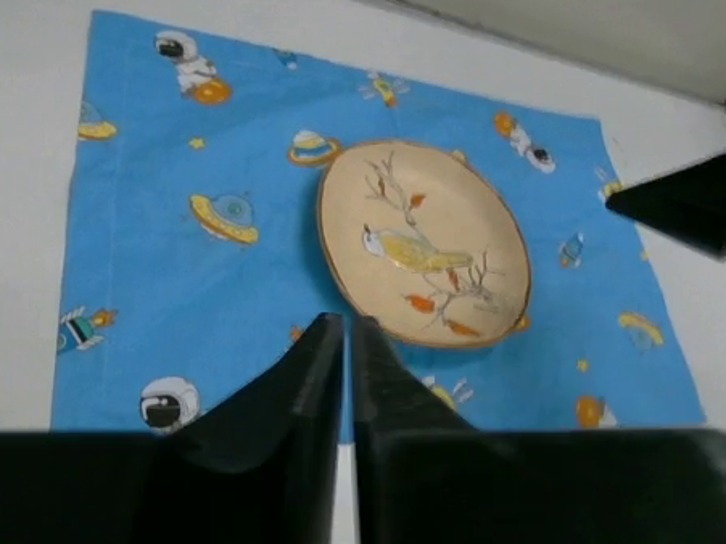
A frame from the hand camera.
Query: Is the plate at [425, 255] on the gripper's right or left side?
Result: right
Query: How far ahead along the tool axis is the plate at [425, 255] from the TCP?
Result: 9.9 inches
